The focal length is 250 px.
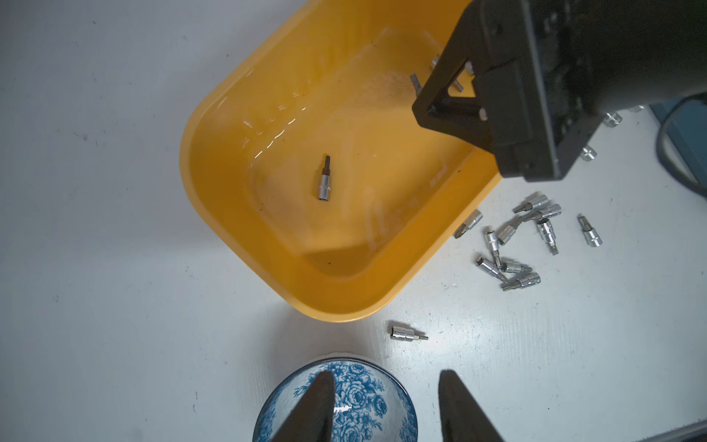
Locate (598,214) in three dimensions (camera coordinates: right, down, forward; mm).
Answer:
(257, -15, 272)

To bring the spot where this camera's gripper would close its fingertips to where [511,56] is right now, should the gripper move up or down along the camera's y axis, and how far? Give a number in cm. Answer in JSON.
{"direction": "up", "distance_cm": 10.8}

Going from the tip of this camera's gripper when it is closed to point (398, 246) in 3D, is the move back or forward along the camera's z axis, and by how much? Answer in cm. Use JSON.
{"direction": "forward", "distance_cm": 12.6}

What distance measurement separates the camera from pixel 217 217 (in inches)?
6.25

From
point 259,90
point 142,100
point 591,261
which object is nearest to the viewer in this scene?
point 259,90

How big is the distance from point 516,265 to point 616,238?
0.429ft

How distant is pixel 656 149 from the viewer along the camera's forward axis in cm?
28.3

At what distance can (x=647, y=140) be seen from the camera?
0.921 feet

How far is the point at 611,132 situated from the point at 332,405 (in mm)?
376

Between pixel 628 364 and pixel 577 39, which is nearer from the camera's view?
pixel 577 39

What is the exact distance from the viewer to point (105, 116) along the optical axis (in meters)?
0.21

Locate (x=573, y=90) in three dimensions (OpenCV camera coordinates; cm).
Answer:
(8.0, -5.0, 9.4)

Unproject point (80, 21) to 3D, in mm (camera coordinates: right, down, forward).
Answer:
(-237, -162, 207)

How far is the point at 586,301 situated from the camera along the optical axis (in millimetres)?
269

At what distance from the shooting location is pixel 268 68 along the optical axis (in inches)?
6.63

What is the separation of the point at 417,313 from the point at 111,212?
0.28 m

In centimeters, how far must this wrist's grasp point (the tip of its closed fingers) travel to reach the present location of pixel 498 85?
11.6

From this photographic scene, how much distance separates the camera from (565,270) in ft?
0.87

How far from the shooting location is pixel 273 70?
0.569 feet

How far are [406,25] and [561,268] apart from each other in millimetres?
280

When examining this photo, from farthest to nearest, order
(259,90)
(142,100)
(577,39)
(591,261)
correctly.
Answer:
1. (591,261)
2. (142,100)
3. (259,90)
4. (577,39)

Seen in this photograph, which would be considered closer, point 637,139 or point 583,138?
point 583,138

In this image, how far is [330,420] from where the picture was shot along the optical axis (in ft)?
0.28

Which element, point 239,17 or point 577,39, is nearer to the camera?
point 577,39

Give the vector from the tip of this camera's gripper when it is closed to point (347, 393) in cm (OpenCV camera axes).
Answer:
(-1.5, 8.7, 12.4)

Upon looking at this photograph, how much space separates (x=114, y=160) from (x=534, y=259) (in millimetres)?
403

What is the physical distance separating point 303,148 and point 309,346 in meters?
0.17
